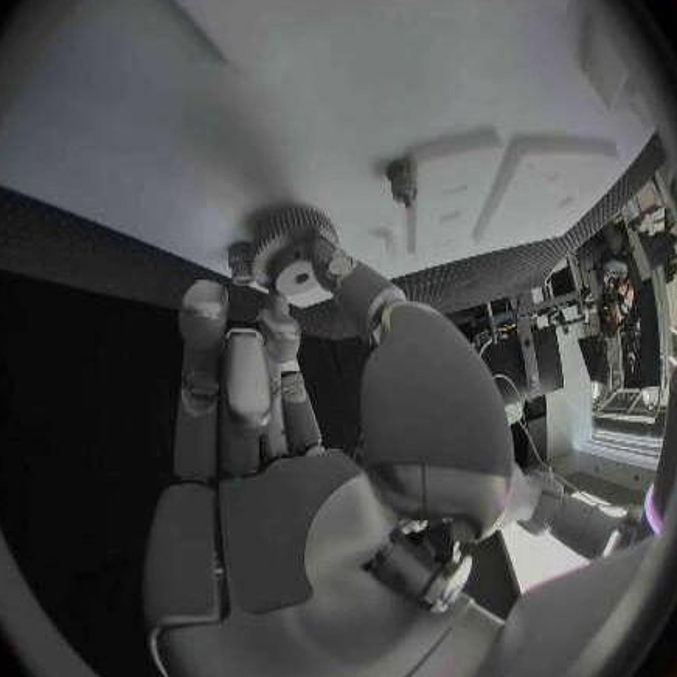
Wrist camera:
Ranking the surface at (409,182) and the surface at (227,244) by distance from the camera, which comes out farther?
The surface at (227,244)
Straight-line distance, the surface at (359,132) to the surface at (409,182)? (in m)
0.034 meters
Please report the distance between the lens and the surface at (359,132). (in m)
0.075 meters
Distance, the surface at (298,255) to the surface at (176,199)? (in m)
0.077 meters
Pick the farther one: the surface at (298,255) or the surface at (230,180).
The surface at (298,255)
